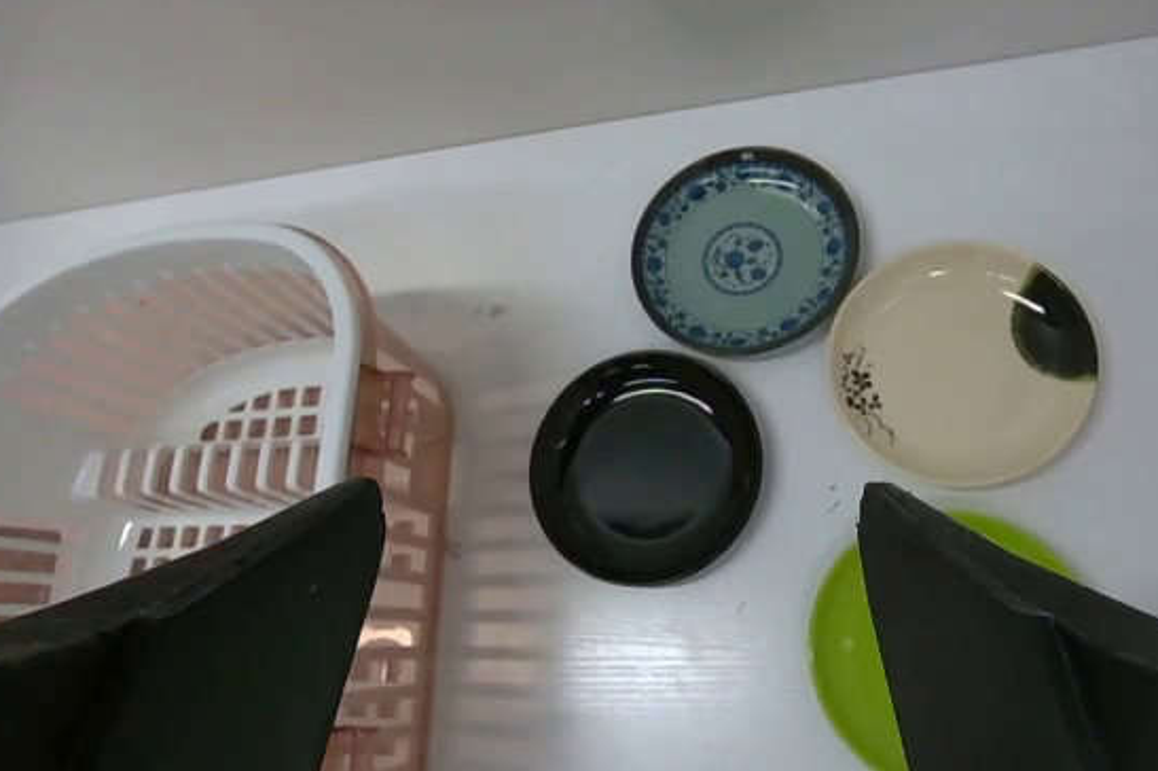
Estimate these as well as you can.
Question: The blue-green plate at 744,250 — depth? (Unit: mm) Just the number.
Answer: 562

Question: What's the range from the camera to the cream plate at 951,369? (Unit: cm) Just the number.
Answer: 50.2

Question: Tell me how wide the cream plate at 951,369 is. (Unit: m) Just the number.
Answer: 0.150

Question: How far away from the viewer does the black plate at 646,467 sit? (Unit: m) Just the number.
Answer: 0.529

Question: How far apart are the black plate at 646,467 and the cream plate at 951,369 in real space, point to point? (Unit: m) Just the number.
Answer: 0.196

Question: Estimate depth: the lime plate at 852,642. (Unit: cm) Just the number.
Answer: 46.5

